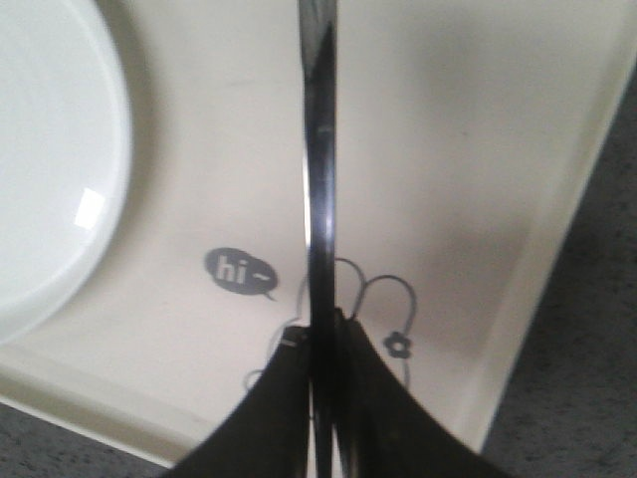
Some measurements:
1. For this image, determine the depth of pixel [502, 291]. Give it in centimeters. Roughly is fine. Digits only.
20
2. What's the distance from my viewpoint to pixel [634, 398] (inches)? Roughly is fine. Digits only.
8
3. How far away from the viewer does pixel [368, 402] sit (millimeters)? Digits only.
79
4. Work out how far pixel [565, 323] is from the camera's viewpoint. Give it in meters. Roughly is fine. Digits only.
0.20
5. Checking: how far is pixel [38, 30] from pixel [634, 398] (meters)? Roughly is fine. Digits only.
0.29
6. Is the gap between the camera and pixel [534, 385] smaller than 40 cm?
yes
